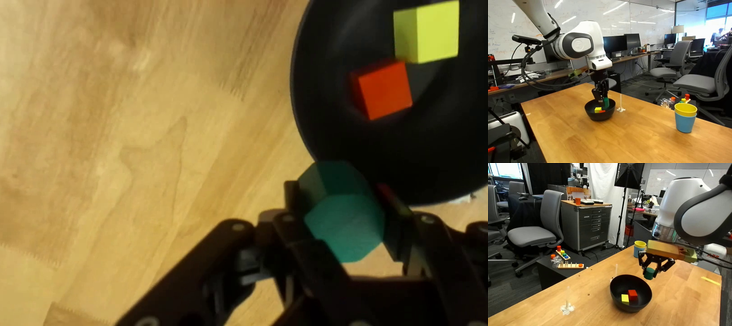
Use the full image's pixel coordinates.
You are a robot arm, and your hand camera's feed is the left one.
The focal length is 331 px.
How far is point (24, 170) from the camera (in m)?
0.272
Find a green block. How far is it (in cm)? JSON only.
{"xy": [345, 229], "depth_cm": 14.7}
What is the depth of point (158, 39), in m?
0.239
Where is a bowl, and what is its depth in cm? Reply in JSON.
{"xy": [455, 149], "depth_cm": 24.5}
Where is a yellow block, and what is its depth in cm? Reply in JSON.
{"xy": [436, 33], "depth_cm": 21.8}
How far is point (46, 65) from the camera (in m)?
0.242
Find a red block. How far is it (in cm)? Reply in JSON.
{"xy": [385, 90], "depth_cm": 23.4}
